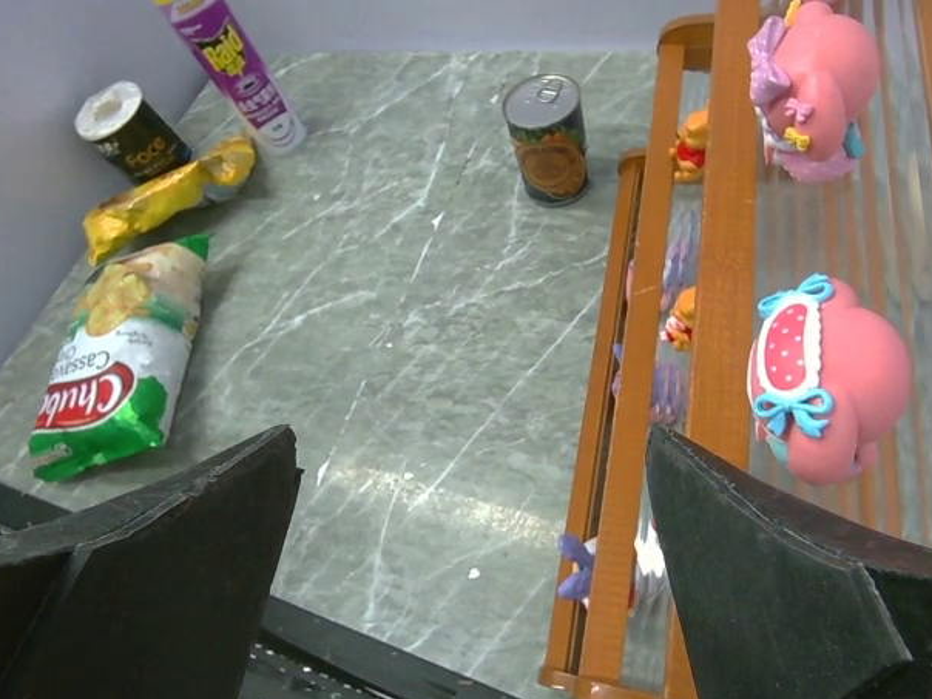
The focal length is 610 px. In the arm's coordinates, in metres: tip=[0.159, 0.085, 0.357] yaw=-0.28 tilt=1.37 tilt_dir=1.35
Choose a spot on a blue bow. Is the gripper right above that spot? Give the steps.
Blue bow: pixel (773, 409)
Going straight down, the gripper lands at: (594, 589)
Gap right in the picture ~ 0.074 m
Gap up in the picture ~ 0.010 m
Picture right, in the arm's axes = (cos(yaw), sin(yaw)) = (cos(-0.28), sin(-0.28)) = (0.961, -0.276)
Picture up, in the arm's axes = (-sin(yaw), cos(yaw)) = (0.276, 0.961)
Move = gap right * picture right + gap up * picture up = 0.074 * (0.961, -0.276) + 0.010 * (0.276, 0.961) = (0.074, -0.011) m
New position = tip + move = (0.159, 0.085) + (0.074, -0.011) = (0.233, 0.074) m
Distance to move = sqrt(0.074**2 + (-0.011)**2) = 0.075 m
Lined up (within 0.02 m)? 0.075 >= 0.02, so no
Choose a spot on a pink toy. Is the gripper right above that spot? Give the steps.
Pink toy: pixel (827, 366)
Going straight down, the gripper lands at: (594, 589)
Gap right in the picture ~ 0.087 m
Gap up in the picture ~ 0.018 m
Picture right, in the arm's axes = (cos(yaw), sin(yaw)) = (cos(-0.28), sin(-0.28)) = (0.961, -0.276)
Picture up, in the arm's axes = (-sin(yaw), cos(yaw)) = (0.276, 0.961)
Move = gap right * picture right + gap up * picture up = 0.087 * (0.961, -0.276) + 0.018 * (0.276, 0.961) = (0.089, -0.007) m
New position = tip + move = (0.159, 0.085) + (0.089, -0.007) = (0.248, 0.078) m
Distance to move = sqrt(0.089**2 + (-0.007)**2) = 0.089 m
Lined up (within 0.02 m)? 0.089 >= 0.02, so no
